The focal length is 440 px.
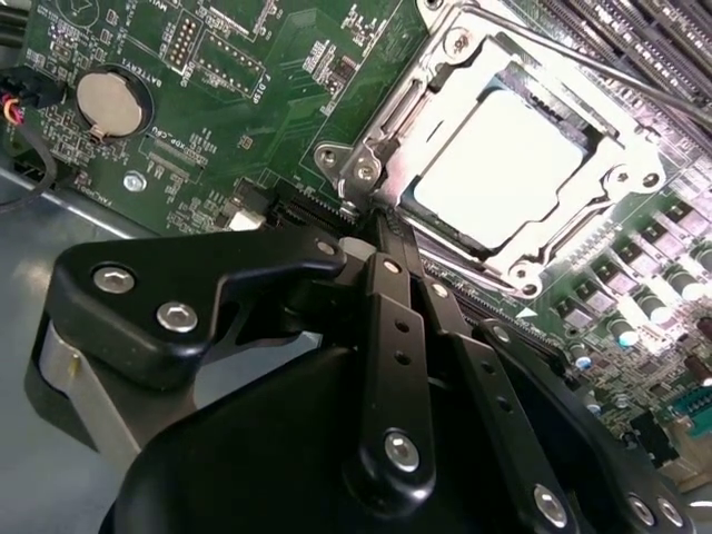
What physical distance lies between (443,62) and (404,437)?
0.106m

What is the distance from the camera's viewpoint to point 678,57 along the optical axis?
127 millimetres

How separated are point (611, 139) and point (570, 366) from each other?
0.099 meters

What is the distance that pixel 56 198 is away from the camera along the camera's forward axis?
0.505 feet

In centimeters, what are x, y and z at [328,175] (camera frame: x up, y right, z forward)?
(3.0, -0.9, 15.2)

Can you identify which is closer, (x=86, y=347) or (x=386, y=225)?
(x=86, y=347)

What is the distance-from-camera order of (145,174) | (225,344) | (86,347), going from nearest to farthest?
(86,347) < (225,344) < (145,174)

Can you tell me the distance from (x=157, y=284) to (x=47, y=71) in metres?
0.108

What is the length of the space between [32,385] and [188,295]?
35 mm

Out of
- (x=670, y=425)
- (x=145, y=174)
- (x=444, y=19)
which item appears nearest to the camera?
(x=444, y=19)

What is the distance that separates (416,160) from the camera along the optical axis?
0.142 metres

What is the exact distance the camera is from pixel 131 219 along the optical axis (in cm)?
16.6

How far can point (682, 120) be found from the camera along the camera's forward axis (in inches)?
5.39

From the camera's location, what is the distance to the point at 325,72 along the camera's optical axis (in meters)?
0.136

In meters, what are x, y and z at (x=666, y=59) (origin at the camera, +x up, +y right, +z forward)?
(0.060, 0.091, 0.128)

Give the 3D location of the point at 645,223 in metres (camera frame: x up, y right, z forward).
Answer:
(0.015, 0.106, 0.158)

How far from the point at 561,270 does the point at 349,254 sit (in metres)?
0.093

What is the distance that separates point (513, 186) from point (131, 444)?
0.129 metres

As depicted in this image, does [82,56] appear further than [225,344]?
Yes

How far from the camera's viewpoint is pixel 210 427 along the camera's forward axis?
0.211 ft

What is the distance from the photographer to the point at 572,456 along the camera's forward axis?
9.2 centimetres

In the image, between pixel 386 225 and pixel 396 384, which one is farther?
pixel 386 225

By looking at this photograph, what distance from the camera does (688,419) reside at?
20.5cm
